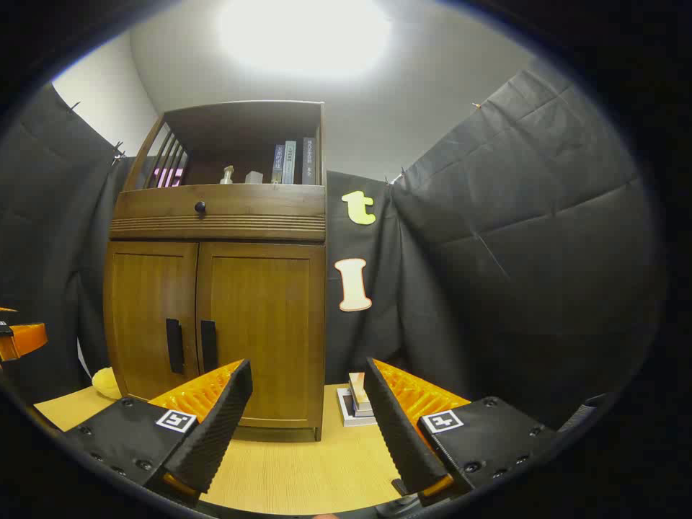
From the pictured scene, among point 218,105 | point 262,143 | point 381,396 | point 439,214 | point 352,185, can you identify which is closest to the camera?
point 381,396

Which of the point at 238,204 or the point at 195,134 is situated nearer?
the point at 238,204

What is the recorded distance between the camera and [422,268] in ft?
3.834

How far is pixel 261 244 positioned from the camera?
18.18 inches

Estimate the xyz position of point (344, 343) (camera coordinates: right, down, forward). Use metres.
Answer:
(0.006, 0.523, 1.202)

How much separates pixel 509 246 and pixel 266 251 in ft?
2.510

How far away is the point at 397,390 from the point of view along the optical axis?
0.104m

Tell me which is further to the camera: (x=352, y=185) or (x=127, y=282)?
(x=352, y=185)

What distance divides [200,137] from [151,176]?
0.316 m

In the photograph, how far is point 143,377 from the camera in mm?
322

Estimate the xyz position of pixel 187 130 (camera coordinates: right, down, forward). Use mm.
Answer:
(-604, -603, 626)

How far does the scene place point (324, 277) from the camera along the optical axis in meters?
0.484

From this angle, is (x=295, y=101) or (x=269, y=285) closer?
(x=269, y=285)

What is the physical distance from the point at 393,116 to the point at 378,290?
1.612m

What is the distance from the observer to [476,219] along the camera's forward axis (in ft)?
2.684

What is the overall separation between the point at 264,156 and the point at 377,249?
2.891 feet

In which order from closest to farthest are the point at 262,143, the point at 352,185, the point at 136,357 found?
the point at 136,357, the point at 262,143, the point at 352,185

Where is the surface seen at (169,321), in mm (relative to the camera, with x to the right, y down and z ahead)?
(-350, 142, 349)

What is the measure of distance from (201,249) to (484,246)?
91.0 cm

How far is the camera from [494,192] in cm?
72.4

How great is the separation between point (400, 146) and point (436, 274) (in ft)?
4.213

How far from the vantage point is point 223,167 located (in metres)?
0.833

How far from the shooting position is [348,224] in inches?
55.96
